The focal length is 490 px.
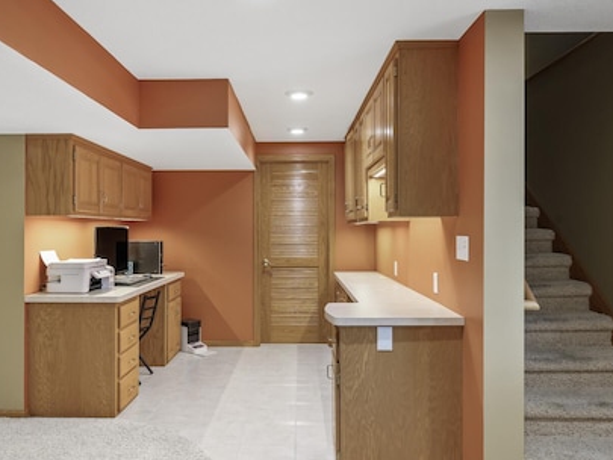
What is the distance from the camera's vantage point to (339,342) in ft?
8.86

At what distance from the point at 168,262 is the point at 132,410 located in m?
2.34

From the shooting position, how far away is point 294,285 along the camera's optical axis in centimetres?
583

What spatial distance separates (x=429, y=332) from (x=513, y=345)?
46 centimetres

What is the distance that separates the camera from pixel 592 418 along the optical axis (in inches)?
107

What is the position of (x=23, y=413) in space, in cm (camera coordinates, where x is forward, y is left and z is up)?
(352, 209, -136)

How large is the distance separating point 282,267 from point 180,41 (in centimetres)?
352

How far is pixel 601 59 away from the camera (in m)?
3.51

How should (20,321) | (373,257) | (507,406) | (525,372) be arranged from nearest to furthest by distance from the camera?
1. (507,406)
2. (525,372)
3. (20,321)
4. (373,257)

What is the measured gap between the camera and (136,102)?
3.31 meters

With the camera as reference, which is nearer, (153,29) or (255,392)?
(153,29)

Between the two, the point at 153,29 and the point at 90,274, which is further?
the point at 90,274

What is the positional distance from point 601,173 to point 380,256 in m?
2.50

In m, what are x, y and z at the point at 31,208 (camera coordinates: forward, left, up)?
(3.58, 2.05, 0.16)

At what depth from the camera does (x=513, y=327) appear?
91.6 inches

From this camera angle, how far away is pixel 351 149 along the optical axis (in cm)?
496

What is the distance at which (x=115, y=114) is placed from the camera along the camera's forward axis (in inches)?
117

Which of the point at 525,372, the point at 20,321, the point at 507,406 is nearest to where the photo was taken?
the point at 507,406

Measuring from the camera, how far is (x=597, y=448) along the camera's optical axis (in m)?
2.63

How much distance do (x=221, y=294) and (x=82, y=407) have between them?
2359 mm

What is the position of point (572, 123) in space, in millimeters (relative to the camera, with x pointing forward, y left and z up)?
(3929, -2109, 843)

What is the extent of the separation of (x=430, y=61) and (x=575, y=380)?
210 centimetres

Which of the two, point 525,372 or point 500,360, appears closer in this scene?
point 500,360
